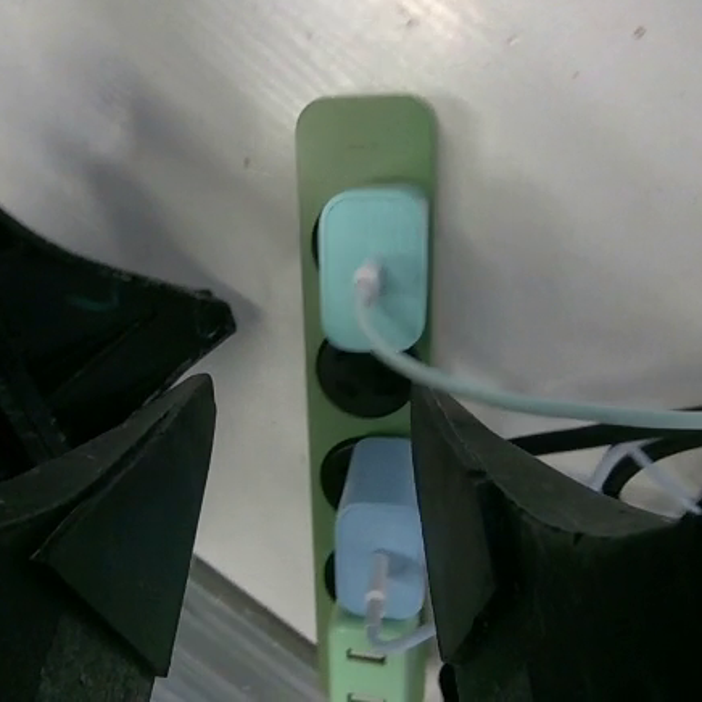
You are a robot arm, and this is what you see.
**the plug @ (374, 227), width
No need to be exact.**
0.03m.

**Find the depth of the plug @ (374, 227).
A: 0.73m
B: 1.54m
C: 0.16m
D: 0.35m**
C

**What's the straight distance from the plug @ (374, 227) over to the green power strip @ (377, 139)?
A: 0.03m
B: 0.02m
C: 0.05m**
C

